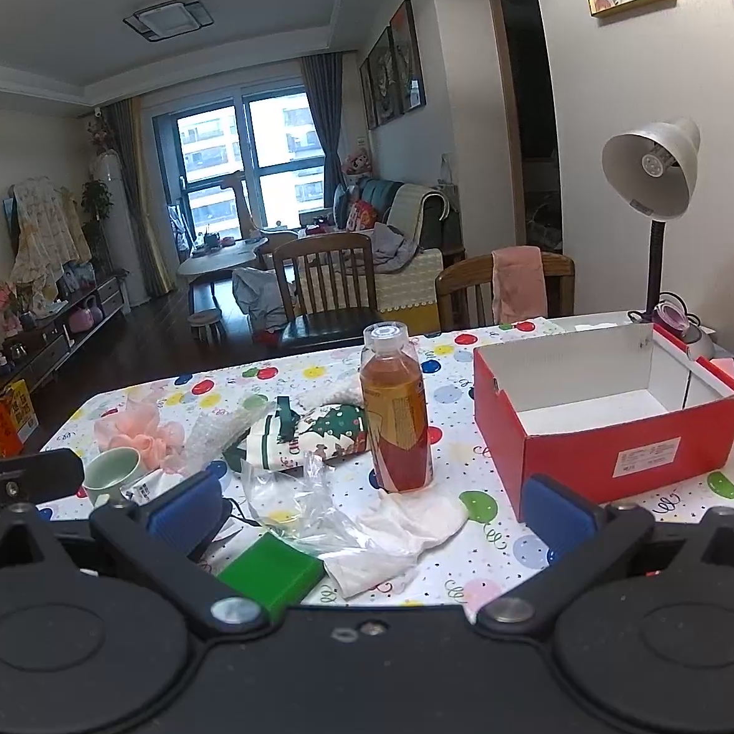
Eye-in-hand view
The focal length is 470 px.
In this photo, which way should my eyes move to go from the desk lamp to the bottle @ column 389, row 364, right or left?

Left

To start with the rightmost of the two items in the image, which should the arm pick up, the desk lamp or the bottle @ column 389, row 364?

The desk lamp

After a quarter turn clockwise of the image, which of the desk lamp or the bottle @ column 389, row 364 lies closer to the left edge?

The bottle

